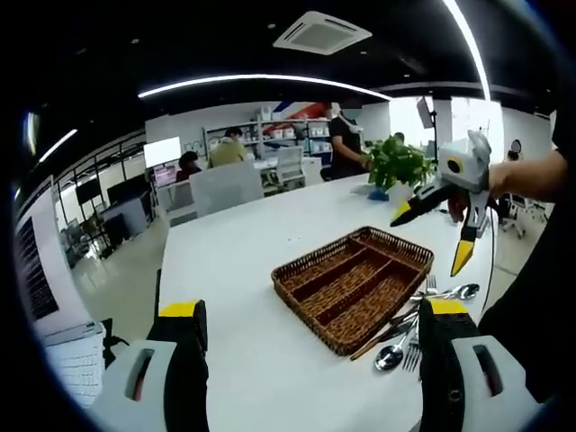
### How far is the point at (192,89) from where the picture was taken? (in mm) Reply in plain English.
From the lens, the point at (192,89) is about 3557 mm away.

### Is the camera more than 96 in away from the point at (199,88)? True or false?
true

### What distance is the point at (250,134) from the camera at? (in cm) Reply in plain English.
The point at (250,134) appears at a camera distance of 546.0 cm.

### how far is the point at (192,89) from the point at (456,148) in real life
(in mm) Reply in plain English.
The 3D distance between the point at (456,148) and the point at (192,89) comes to 5875 mm.

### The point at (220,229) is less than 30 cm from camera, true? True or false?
false

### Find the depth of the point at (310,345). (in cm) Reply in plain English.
The point at (310,345) has a depth from the camera of 29.1 cm.

